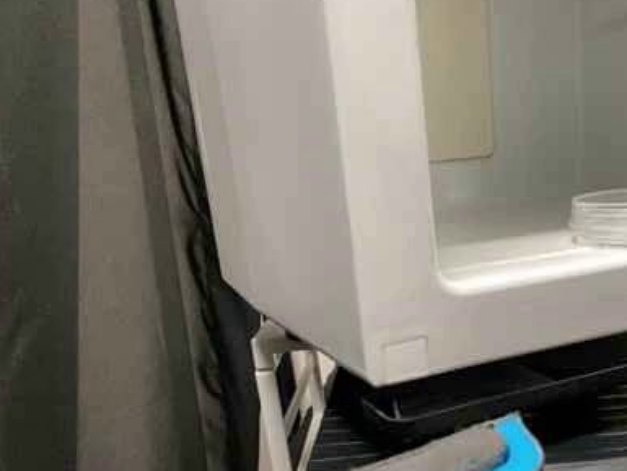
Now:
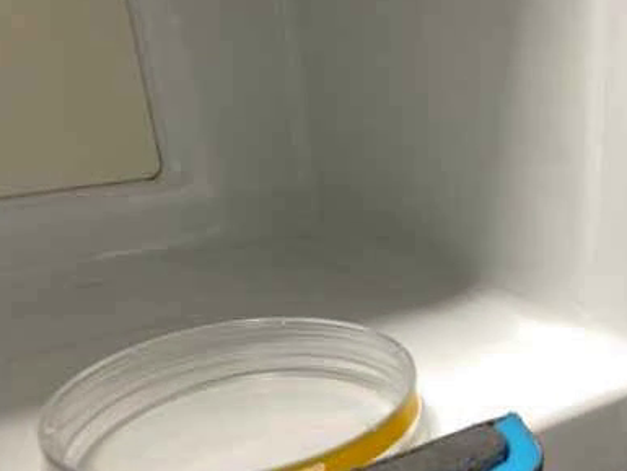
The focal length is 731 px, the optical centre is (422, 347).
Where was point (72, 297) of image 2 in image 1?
[462, 219]
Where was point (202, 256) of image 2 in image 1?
[521, 205]
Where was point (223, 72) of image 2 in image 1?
[535, 86]
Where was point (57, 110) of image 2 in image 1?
[440, 110]
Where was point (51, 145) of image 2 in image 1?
[434, 133]
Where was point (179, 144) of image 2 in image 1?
[505, 134]
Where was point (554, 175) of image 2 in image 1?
out of view
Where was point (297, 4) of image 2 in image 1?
[586, 39]
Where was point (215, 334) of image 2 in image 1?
[618, 193]
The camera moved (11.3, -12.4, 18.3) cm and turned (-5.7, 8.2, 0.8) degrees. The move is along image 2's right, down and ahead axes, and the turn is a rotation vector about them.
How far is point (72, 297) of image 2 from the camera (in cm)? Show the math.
Match in image 1: (462, 219)
Lens distortion: small
Without the rotation = (462, 219) rotated by (5.7, -8.2, -0.8) degrees = (354, 142)
Disparity in x = 354 - 72 = 282 px
Pixels from centre = 354 - 422 = -68 px
Depth = (focal length · move right - pixels from centre · move ahead) / disparity = (731 · 11.3 - (-68) · 18.3) / 282 = (8260.3 - (-1244.4)) / 282 = 9504.7 / 282 = 33.7 cm
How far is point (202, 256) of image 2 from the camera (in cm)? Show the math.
Match in image 1: (521, 205)
Lens distortion: small
Without the rotation = (521, 205) rotated by (5.7, -8.2, -0.8) degrees = (414, 129)
Disparity in x = 414 - 202 = 212 px
Pixels from centre = 414 - 422 = -8 px
Depth = (focal length · move right - pixels from centre · move ahead) / disparity = (731 · 11.3 - (-8) · 18.3) / 212 = (8260.3 - (-146.4)) / 212 = 8406.7 / 212 = 39.7 cm
